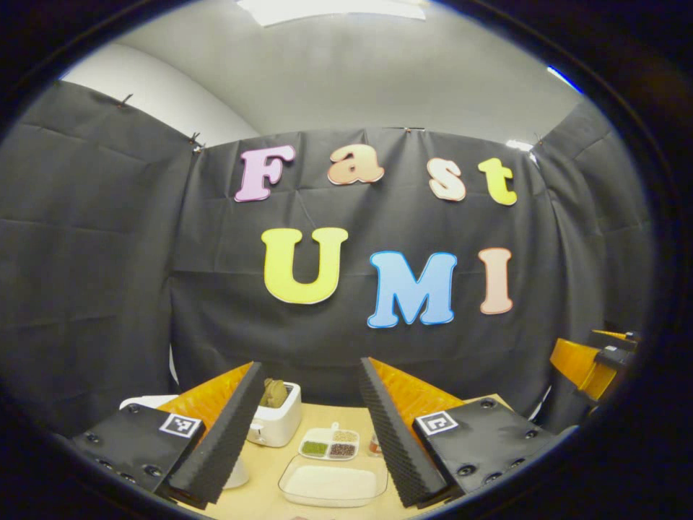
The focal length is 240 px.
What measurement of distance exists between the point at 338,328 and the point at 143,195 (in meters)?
1.092

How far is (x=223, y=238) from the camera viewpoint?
0.898 m

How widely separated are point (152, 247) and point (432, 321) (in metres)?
1.250

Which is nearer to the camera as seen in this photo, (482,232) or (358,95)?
(482,232)

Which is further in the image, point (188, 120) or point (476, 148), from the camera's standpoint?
point (188, 120)

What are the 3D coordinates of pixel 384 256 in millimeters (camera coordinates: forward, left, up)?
(860, -144, 14)

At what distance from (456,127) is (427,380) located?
2.747 metres

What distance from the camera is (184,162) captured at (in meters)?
0.917

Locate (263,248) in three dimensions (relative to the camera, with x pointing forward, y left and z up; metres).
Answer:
(0.884, 0.332, 0.052)

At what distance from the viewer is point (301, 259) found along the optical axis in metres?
0.878

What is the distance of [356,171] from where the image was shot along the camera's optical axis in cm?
92.1

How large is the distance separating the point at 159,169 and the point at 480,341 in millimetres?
1705

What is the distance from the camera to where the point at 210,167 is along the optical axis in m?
0.965

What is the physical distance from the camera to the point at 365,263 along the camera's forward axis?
2.797ft

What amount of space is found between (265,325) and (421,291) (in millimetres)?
625

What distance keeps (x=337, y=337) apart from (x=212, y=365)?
0.592 meters

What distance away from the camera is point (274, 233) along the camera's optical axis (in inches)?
34.84

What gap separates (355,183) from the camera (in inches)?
35.94

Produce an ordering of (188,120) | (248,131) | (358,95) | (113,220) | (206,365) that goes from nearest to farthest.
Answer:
(113,220) < (206,365) < (188,120) < (358,95) < (248,131)

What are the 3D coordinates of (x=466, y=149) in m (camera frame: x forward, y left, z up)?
(0.897, -0.619, 0.602)

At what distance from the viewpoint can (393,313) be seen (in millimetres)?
827

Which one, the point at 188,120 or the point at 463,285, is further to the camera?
the point at 188,120

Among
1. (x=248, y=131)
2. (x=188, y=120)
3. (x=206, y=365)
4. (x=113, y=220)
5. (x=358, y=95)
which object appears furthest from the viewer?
(x=248, y=131)
